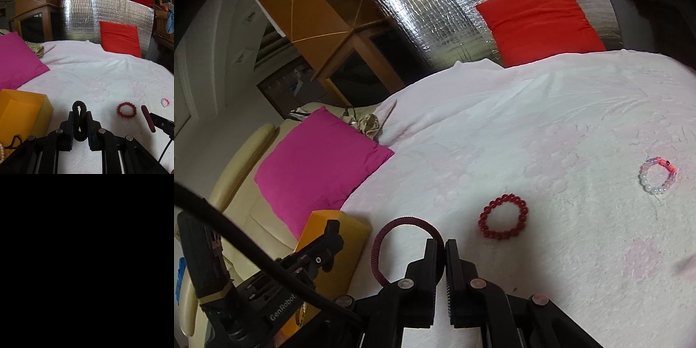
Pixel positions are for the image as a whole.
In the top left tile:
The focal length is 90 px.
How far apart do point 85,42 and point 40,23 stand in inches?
18.91

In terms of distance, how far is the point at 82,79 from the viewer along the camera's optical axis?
1.184 ft

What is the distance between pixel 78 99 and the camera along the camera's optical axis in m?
0.282

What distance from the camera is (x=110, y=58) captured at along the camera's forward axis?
1.784ft

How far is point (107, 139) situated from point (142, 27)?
43.71 inches

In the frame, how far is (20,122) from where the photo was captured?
193mm

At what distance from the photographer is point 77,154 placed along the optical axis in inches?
6.17

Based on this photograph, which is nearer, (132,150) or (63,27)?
(132,150)

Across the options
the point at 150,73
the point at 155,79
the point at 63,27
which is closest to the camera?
the point at 155,79

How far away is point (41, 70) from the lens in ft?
1.326

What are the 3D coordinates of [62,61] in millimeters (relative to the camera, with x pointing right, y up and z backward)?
(-143, 148, -500)

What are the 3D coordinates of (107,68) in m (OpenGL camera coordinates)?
(0.105, 0.092, -0.439)

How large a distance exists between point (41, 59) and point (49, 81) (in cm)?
24.2

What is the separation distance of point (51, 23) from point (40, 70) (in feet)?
1.909

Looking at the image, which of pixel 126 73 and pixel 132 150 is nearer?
pixel 132 150

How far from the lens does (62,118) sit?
22.5cm

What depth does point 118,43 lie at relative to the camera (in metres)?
0.705

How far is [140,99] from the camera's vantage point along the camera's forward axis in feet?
0.931

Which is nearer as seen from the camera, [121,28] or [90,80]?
[90,80]

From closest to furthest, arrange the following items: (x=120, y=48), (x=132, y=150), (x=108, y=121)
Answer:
(x=132, y=150)
(x=108, y=121)
(x=120, y=48)

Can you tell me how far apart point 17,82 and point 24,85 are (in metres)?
0.037

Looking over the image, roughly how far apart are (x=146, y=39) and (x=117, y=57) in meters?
0.637

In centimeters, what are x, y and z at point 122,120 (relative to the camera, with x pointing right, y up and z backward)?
(10.2, -9.3, -22.8)
